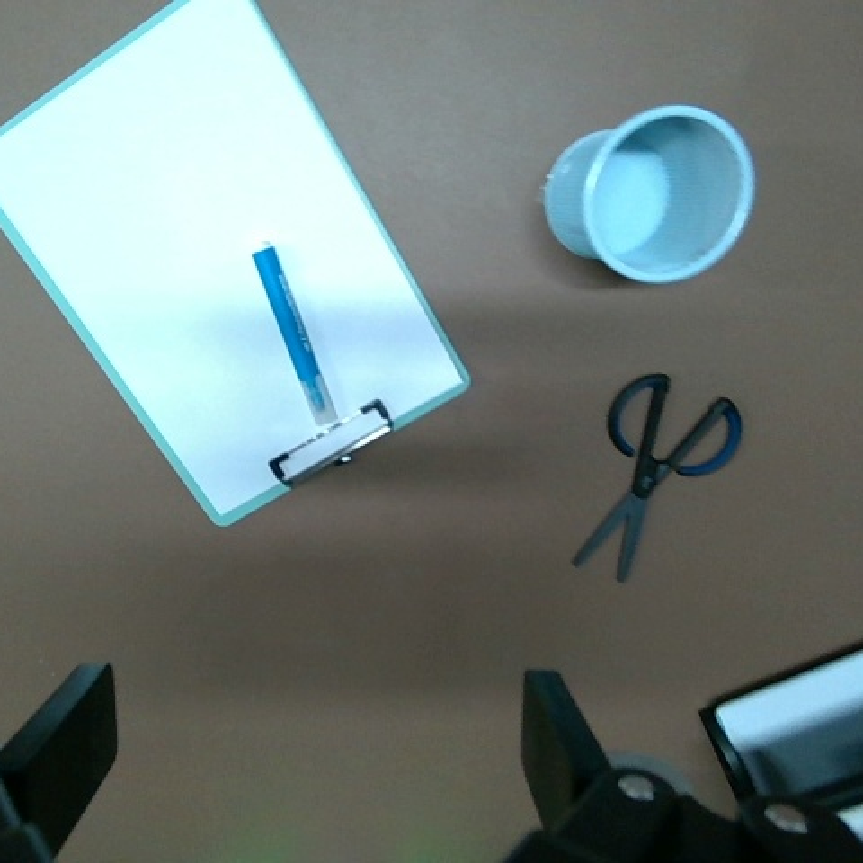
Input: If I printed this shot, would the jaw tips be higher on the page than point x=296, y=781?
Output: yes
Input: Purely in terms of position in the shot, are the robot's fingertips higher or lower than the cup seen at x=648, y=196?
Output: lower
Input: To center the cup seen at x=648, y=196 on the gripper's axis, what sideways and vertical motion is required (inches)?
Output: right: 7.7 inches and up: 7.1 inches
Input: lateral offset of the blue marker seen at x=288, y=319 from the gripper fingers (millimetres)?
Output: left: 42 millimetres
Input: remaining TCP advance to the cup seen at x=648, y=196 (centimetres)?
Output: around 31.0 centimetres
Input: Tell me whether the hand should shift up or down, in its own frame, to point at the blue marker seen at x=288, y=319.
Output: up
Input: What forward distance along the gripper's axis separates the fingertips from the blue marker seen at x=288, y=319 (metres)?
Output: around 0.324 metres
